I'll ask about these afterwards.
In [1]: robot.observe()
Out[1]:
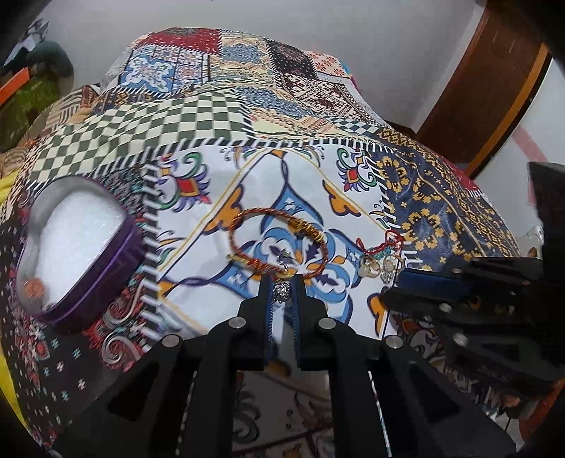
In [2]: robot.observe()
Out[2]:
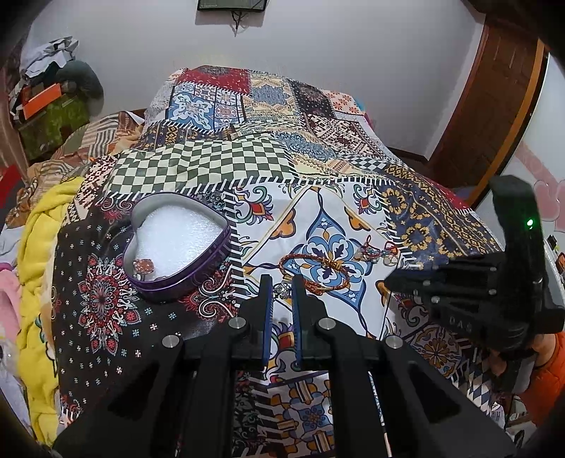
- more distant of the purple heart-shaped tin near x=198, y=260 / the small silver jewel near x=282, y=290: the small silver jewel
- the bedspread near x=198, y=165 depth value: 25.5 cm
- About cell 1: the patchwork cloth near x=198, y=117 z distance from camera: 16.5 cm
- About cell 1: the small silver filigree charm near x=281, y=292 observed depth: 12.6 cm
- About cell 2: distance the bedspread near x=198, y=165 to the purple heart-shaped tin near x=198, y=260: 15.2 cm
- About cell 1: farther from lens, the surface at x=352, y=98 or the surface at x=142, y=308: the surface at x=352, y=98
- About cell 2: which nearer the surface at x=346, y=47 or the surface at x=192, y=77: the surface at x=192, y=77
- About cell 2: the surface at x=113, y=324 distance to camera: 12.6 cm
